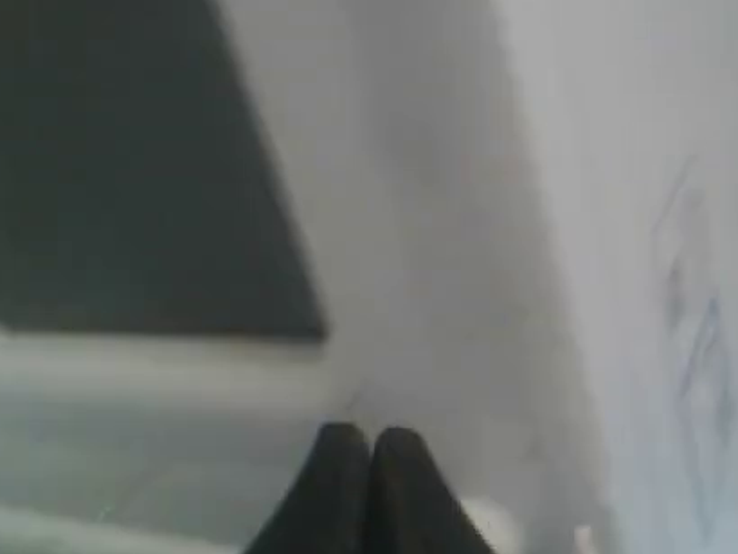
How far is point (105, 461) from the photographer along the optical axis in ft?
0.766

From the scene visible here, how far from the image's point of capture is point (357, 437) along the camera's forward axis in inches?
4.41

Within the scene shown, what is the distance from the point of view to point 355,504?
9.4 cm

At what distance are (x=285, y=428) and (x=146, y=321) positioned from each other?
5.0cm

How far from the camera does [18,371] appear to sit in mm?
246

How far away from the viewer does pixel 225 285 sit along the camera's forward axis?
20.8cm

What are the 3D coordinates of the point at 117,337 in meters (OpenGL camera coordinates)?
(-0.066, -0.016, -0.234)

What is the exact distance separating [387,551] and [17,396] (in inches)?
7.25

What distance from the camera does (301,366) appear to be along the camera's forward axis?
204 mm

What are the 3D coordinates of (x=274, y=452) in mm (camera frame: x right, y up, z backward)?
(-22, -40, -205)

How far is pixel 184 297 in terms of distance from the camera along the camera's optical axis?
21.6cm

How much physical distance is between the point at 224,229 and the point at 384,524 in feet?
0.391

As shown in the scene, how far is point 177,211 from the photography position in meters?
0.208

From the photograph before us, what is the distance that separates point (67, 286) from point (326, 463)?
0.502 feet

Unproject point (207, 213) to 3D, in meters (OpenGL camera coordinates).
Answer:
(-0.037, 0.015, -0.203)

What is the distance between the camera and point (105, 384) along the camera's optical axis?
0.230m
